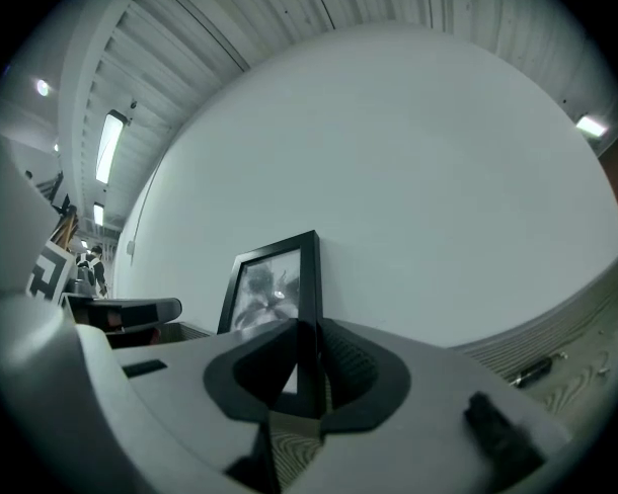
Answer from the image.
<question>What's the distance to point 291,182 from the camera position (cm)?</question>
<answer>19.9</answer>
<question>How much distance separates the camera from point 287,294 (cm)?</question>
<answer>13.4</answer>
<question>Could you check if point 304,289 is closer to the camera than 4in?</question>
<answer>no</answer>
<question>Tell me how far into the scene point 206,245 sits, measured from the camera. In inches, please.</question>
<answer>9.9</answer>
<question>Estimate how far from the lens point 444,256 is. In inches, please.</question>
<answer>4.4</answer>
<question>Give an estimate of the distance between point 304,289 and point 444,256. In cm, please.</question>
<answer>13.0</answer>
